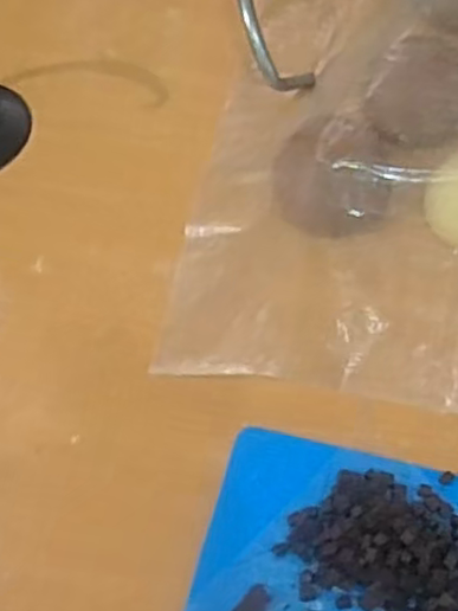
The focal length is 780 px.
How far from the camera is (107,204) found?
69.2 cm

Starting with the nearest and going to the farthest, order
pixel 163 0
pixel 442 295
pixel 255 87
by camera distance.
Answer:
pixel 442 295 < pixel 255 87 < pixel 163 0

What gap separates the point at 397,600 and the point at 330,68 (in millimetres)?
470

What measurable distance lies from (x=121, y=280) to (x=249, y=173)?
14.0cm

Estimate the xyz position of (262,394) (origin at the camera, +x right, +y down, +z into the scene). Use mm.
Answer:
(25, 66, 581)

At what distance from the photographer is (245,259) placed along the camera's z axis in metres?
0.627

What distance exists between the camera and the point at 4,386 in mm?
633

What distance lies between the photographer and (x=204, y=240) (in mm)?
652

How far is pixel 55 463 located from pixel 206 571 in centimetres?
14.3

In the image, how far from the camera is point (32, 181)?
2.331ft

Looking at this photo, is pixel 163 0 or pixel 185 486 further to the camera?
pixel 163 0

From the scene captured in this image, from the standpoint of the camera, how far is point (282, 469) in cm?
58.0

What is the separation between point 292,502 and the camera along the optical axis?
0.565 m

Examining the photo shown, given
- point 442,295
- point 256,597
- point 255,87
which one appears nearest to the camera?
point 256,597

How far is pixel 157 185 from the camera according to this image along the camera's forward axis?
690 mm

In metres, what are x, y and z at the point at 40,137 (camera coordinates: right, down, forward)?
(-0.169, -0.152, 0.731)

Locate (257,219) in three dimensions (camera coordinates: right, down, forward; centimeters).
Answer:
(2.4, -7.0, 64.0)

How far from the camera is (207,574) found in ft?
1.792

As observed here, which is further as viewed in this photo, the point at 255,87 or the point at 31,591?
the point at 255,87

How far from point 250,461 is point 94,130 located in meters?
0.341

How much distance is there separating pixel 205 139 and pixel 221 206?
0.263ft

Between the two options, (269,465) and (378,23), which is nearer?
(269,465)

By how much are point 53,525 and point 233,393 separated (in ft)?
0.528
